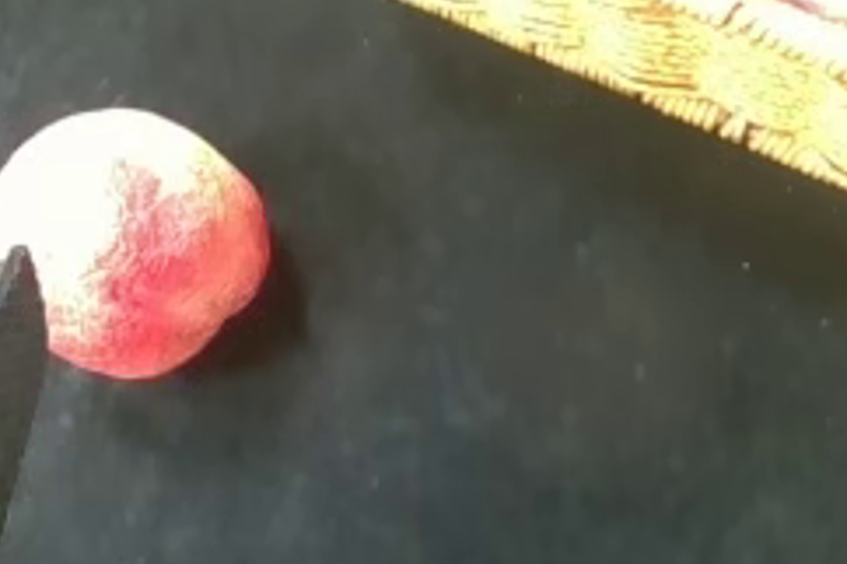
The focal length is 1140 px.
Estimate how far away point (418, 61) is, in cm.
32.5
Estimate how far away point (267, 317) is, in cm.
32.1
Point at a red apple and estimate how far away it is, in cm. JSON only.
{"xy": [124, 204], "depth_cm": 26.9}
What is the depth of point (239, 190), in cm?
29.4
